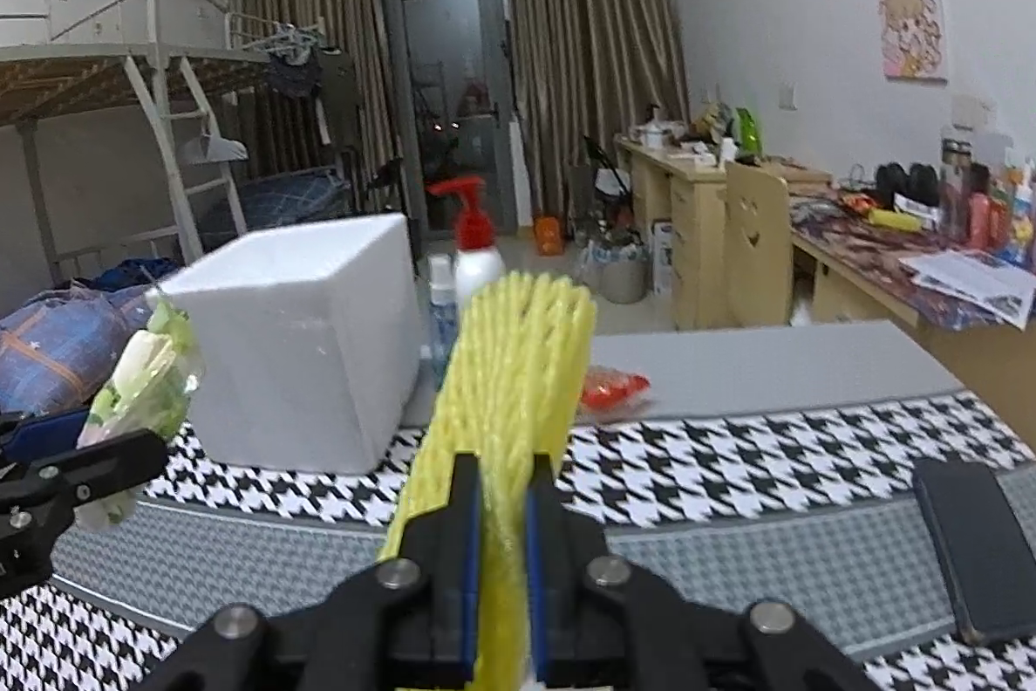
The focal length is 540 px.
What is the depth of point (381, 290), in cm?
42.3
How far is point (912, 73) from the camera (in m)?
1.022
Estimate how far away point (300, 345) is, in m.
0.348
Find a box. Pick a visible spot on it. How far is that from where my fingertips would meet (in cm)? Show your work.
Where the fingertips would meet: pixel (504, 478), depth ≈ 12.9 cm
Box: pixel (656, 258), depth ≈ 259.0 cm
Forward = object depth - fingertip depth = 259.0 - 12.9 = 246.1 cm
Right of the fingertips ≈ 78.1 cm
Down from the fingertips ≈ -39.8 cm
Total distance = √(forward² + right² + down²) = √(246.1² + 78.1² + (-39.8)²) = 261.2 cm
